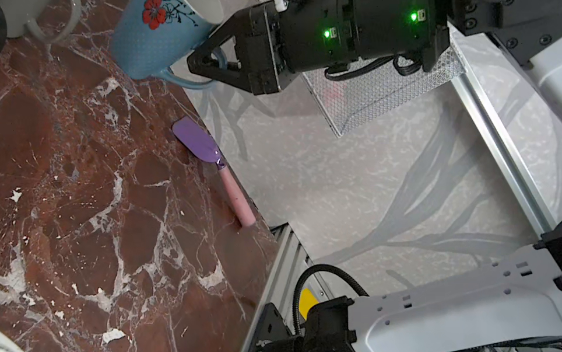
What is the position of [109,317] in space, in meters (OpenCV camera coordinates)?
(-0.170, 0.133, 0.365)

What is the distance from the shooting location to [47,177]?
35.9cm

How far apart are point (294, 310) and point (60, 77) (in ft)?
1.615

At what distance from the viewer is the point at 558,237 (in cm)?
42.6

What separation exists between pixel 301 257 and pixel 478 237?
0.296 metres

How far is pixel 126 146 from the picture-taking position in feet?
1.601

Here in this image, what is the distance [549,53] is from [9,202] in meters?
0.426

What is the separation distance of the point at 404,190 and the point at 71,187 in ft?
1.893

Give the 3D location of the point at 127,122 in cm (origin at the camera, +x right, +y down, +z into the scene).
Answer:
(-21.2, -7.0, 50.8)

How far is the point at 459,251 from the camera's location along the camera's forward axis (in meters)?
0.796

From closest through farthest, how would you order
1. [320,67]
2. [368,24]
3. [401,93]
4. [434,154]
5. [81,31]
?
[368,24], [320,67], [81,31], [401,93], [434,154]

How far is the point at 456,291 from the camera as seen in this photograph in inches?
17.45

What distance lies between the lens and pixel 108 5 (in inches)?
22.87

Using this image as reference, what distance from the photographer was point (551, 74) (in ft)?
1.024

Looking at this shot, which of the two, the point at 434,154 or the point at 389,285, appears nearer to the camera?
the point at 434,154

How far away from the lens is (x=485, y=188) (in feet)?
2.453

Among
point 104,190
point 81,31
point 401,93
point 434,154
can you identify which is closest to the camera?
point 104,190

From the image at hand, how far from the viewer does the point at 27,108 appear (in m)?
0.368

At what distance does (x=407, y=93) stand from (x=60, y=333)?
21.49 inches

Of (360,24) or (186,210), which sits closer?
(360,24)

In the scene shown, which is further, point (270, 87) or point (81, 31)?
point (81, 31)

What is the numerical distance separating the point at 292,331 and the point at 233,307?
0.503ft

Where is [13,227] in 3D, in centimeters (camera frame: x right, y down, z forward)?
(-23.9, 4.4, 30.8)
